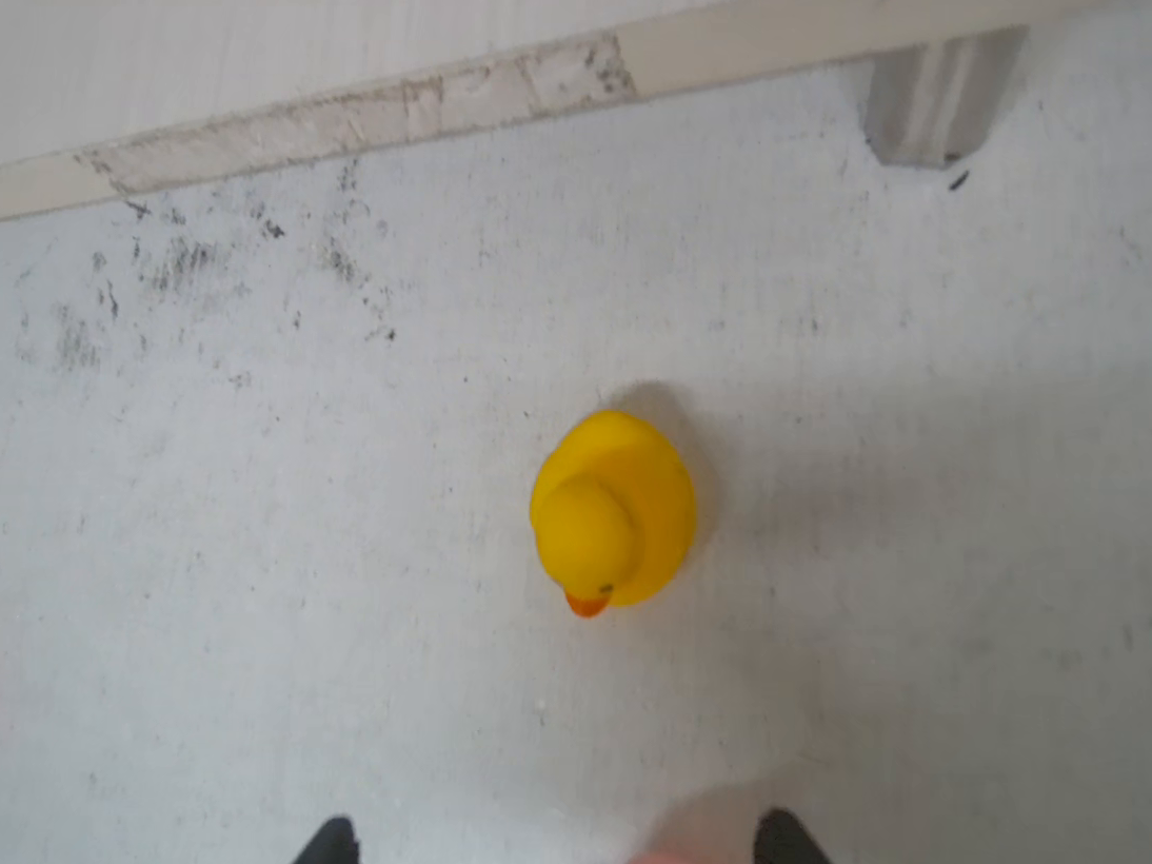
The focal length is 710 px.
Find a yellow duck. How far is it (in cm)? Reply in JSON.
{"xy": [613, 493], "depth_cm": 13.9}
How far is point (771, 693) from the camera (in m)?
0.15
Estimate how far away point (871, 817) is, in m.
0.14
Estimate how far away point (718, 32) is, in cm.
11.7
